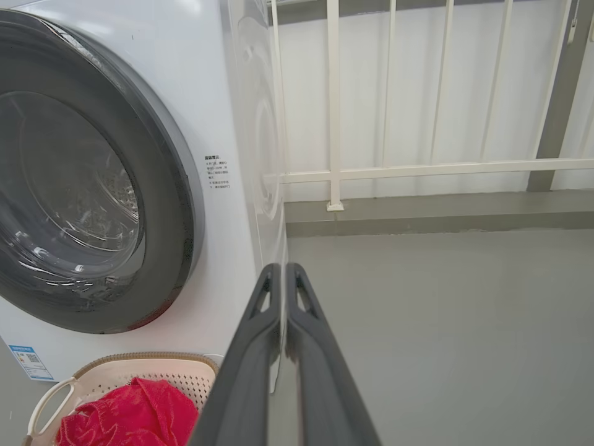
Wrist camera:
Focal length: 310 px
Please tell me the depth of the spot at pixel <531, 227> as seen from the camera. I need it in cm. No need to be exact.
117
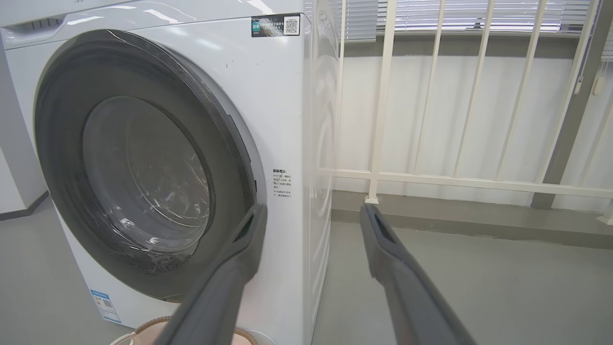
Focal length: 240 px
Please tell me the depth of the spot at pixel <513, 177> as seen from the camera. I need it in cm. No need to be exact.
110
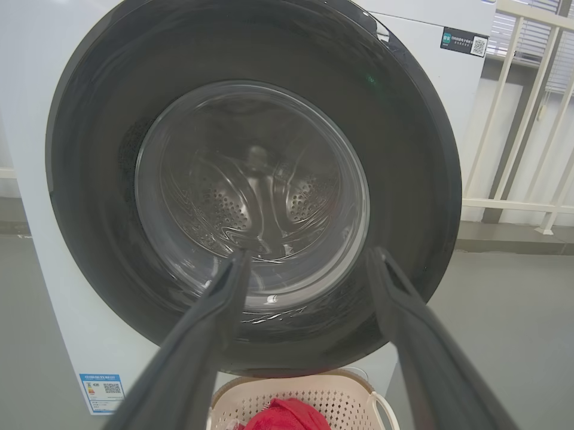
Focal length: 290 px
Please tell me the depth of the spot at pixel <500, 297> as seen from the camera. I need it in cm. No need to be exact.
99
